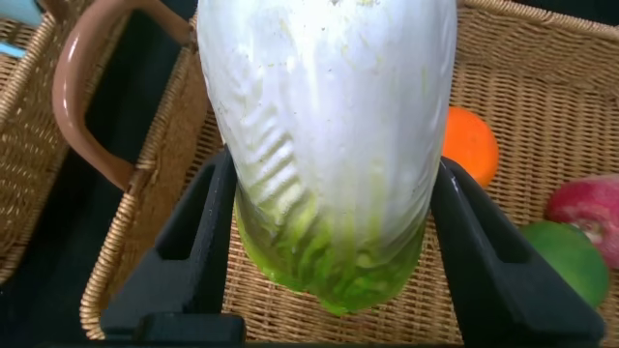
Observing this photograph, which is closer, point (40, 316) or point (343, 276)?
point (343, 276)

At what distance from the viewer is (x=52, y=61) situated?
23.0cm

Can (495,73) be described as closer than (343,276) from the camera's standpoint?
No

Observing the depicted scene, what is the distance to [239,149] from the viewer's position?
9.5 centimetres

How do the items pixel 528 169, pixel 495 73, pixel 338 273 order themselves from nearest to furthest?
pixel 338 273 → pixel 528 169 → pixel 495 73

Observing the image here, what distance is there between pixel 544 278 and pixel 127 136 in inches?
11.75

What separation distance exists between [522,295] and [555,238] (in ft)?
0.593

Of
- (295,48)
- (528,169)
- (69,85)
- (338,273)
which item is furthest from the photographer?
(528,169)

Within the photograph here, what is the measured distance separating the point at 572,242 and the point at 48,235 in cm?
38.2

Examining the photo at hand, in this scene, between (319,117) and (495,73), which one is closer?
(319,117)

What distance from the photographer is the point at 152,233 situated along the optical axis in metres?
0.217

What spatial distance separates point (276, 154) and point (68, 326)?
25.0cm

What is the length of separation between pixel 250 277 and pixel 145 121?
16.6 cm

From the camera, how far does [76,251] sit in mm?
246

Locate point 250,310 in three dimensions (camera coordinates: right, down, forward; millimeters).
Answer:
(-42, 100, 236)

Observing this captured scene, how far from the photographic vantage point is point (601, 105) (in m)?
0.304

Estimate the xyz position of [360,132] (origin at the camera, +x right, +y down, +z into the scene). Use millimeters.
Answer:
(13, -11, 80)

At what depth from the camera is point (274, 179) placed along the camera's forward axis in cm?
9.2

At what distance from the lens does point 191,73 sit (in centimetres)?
22.7

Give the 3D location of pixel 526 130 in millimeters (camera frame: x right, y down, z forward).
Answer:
(205, -43, 290)

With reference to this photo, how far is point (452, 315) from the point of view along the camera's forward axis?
243mm

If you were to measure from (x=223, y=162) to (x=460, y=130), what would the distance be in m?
0.172

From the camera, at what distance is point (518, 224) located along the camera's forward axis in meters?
0.264
